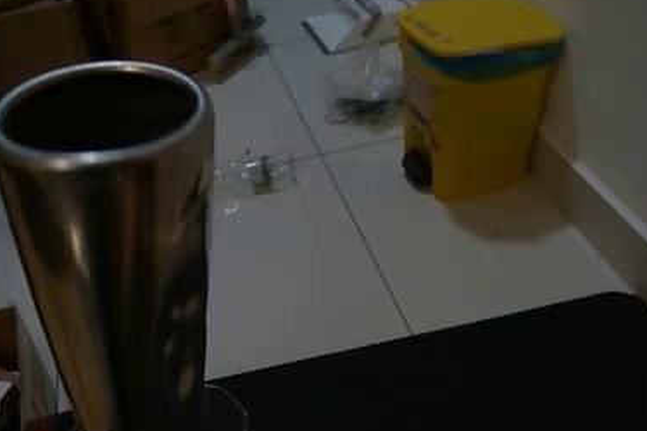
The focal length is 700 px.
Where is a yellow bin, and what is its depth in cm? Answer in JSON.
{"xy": [482, 52], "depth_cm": 103.6}
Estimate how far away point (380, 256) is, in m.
1.166
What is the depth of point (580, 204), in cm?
111.1
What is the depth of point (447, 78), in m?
1.067
